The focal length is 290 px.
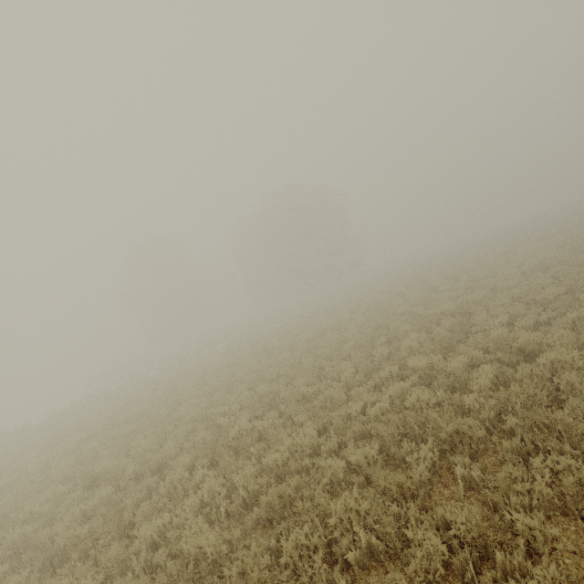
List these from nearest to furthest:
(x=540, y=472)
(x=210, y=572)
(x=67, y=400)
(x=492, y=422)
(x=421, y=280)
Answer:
(x=540, y=472), (x=210, y=572), (x=492, y=422), (x=421, y=280), (x=67, y=400)

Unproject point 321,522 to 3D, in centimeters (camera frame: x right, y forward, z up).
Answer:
(44, 430, -340)

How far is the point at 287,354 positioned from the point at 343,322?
396cm

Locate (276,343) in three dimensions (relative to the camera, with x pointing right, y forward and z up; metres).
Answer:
(-0.98, 17.98, -3.18)

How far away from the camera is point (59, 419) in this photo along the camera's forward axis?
59.9 ft

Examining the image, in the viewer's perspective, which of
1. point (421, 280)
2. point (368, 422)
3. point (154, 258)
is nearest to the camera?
point (368, 422)

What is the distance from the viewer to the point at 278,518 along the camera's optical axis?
15.3 ft

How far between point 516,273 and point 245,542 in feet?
52.4

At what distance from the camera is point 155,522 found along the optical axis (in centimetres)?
543

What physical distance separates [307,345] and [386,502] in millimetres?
9672

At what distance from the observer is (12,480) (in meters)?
10.4

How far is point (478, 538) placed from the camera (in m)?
3.34

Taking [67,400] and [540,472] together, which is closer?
[540,472]

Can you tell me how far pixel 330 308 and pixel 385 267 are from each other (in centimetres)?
2811

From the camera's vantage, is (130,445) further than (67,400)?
No

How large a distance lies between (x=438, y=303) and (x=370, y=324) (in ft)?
10.3

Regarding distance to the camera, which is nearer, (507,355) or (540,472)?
(540,472)

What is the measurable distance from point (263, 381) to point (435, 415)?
8119 millimetres

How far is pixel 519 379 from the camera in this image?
5.83m

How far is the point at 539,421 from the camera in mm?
4348
